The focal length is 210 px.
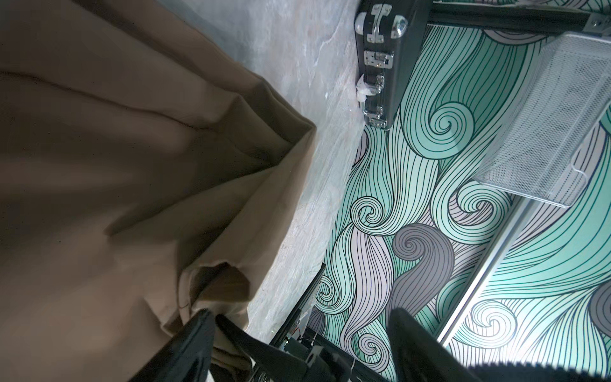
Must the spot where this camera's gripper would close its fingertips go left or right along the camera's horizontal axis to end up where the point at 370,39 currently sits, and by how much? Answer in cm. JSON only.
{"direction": "right", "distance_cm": 8.8}

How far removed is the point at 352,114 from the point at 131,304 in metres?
0.399

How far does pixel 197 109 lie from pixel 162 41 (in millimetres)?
29

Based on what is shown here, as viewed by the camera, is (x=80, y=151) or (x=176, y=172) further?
(x=176, y=172)

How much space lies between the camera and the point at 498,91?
49.7cm

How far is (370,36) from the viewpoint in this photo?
271 mm

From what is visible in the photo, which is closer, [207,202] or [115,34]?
[115,34]

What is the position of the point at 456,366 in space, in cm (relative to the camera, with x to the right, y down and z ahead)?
(4.6, 4.8, 6.3)

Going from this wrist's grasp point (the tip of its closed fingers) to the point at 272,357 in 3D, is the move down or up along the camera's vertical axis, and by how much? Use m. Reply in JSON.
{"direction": "down", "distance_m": 0.067}

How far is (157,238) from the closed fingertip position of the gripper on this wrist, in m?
0.082

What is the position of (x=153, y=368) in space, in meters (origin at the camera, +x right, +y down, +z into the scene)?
(-0.043, 0.048, 0.062)

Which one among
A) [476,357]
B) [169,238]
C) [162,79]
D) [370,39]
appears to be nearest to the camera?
[162,79]

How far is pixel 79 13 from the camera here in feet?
0.218

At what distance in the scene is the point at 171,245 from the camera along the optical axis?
0.390 feet

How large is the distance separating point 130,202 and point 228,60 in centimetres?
8.5

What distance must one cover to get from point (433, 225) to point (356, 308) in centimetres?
38.0

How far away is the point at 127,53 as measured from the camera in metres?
0.079

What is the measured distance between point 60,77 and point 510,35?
0.735m

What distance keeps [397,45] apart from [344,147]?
0.648 feet

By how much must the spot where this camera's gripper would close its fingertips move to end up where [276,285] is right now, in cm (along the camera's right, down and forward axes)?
(-4.2, 9.1, 25.1)

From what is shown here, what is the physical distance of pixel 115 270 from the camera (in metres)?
0.105

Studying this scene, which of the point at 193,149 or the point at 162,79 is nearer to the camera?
the point at 162,79

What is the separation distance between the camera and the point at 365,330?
0.767 meters

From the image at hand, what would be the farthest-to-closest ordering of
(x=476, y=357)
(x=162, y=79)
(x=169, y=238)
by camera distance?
(x=476, y=357), (x=169, y=238), (x=162, y=79)

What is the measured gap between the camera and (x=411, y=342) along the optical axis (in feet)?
0.251

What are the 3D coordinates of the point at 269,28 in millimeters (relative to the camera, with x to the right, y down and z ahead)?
(-23, -109, 152)

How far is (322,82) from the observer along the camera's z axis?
25.1 centimetres
